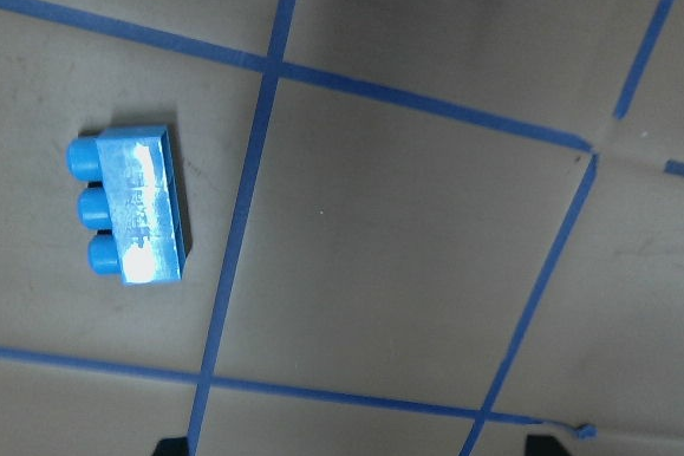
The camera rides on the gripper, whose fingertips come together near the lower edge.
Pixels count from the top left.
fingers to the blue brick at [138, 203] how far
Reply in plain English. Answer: 8.7 in, roughly.
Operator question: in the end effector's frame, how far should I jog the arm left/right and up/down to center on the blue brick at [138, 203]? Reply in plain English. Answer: It's 4.8 in to the left and 2.5 in up.
